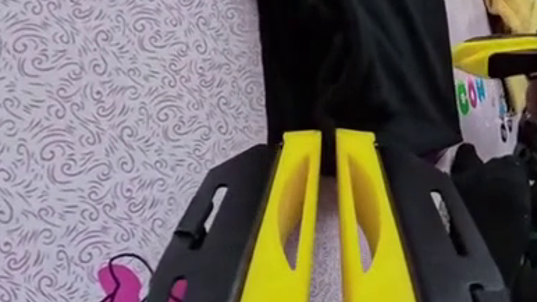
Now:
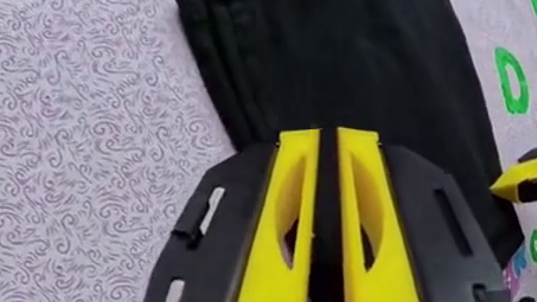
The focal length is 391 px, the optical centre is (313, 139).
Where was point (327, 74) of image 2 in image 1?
out of view
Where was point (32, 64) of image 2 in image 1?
out of view
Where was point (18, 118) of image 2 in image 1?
out of view
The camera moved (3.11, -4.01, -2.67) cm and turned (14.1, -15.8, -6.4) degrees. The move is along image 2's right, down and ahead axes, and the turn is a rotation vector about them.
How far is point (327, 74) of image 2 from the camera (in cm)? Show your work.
Same point in image 1: out of view, so can't triangulate
Estimated depth ~ 23.3 cm
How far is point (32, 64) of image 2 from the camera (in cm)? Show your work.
Same point in image 1: out of view, so can't triangulate
Estimated depth ~ 14.3 cm
